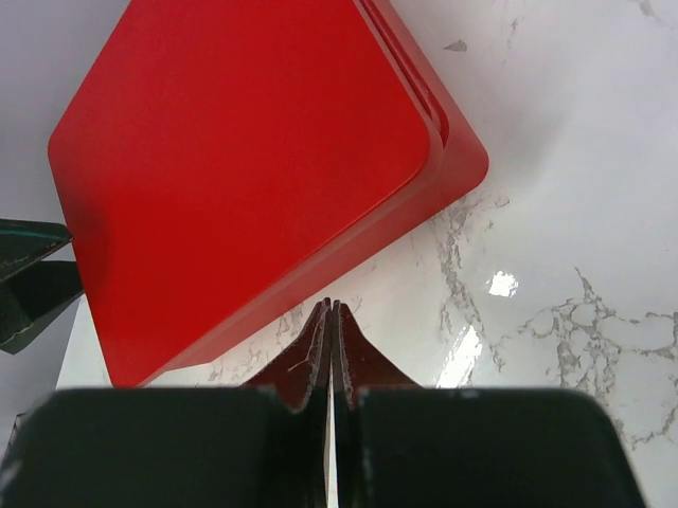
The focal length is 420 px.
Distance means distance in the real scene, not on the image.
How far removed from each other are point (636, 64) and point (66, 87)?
0.452 metres

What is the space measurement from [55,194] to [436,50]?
0.411 meters

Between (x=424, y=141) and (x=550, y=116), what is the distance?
85 mm

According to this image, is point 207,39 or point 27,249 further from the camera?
point 27,249

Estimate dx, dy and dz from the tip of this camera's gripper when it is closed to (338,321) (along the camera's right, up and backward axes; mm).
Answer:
(2, 1, 26)

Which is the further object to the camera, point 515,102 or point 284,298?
point 284,298

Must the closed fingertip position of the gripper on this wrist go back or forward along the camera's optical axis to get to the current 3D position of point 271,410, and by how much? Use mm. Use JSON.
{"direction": "back", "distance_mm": 113}

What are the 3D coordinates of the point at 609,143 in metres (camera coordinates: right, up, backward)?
(0.111, 0.045, -0.167)

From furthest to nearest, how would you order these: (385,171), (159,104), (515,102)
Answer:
(159,104) → (515,102) → (385,171)

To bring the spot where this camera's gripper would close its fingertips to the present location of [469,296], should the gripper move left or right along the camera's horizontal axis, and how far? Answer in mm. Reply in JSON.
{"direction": "right", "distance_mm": 65}

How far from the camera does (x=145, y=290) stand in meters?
0.232

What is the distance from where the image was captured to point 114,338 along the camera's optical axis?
0.254 metres

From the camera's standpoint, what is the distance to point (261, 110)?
0.578ft

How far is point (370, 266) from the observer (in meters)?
0.230

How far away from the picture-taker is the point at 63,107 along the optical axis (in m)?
0.399

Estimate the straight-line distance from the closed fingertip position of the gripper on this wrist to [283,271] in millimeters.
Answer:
34

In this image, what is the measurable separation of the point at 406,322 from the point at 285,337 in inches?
3.38

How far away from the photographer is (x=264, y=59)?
17.5 cm

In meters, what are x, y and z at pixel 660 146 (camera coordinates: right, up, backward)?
(0.124, 0.042, -0.157)

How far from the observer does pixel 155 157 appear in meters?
0.224

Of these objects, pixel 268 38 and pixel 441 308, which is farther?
pixel 441 308

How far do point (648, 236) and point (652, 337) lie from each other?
0.039 metres

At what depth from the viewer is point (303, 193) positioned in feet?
0.536

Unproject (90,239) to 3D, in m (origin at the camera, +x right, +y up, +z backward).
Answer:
(-0.164, 0.010, -0.273)

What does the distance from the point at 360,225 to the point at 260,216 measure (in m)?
0.048

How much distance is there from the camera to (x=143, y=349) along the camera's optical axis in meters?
0.235

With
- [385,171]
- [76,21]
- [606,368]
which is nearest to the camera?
[385,171]
